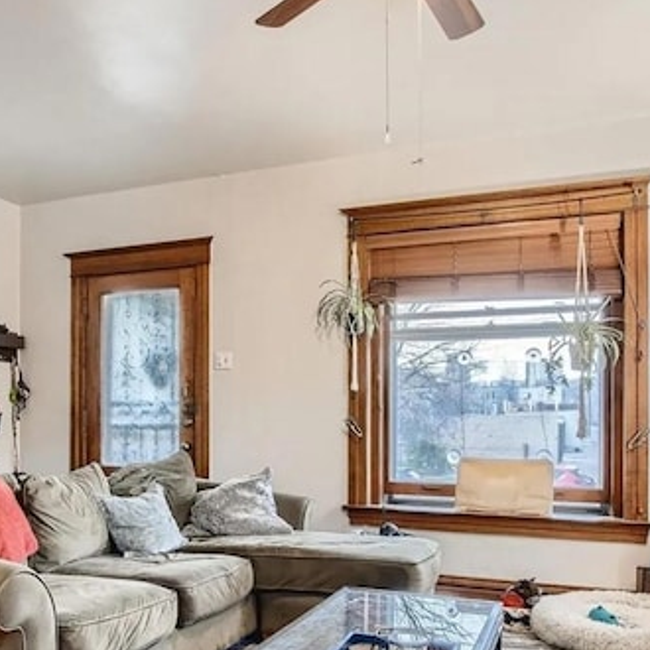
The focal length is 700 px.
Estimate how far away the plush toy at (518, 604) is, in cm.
364.0
